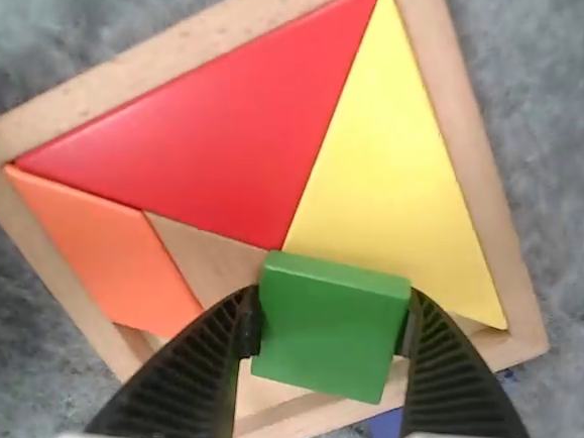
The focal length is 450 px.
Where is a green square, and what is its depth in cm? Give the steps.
Location: (332, 326)
Endpoints: (264, 312), (396, 343)
Span in pixels = sqrt((396 - 264)^2 + (343 - 312)^2) = 136 px
Actual span: about 3.6 cm
Depth = focal length * actual span / span in pixels = 450 * 3.6 / 136 = 11.9 cm
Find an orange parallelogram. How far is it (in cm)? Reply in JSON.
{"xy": [99, 250], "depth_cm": 12.5}
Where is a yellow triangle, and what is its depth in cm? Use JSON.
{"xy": [392, 190], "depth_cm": 12.0}
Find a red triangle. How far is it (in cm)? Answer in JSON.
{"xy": [200, 148], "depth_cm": 11.6}
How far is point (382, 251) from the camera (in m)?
0.126
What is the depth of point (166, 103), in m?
0.112
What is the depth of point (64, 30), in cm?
11.1
